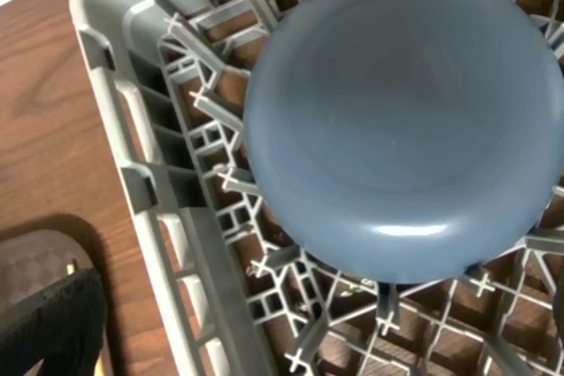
1. How much more must the gripper move forward for its fingers to be level with the blue dish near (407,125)? Answer in mm. Reply in plain English.
Still 137 millimeters.
2. Relative to my gripper, is the blue dish on the left or the right? Reply in plain English.
Pretty sure it's right.
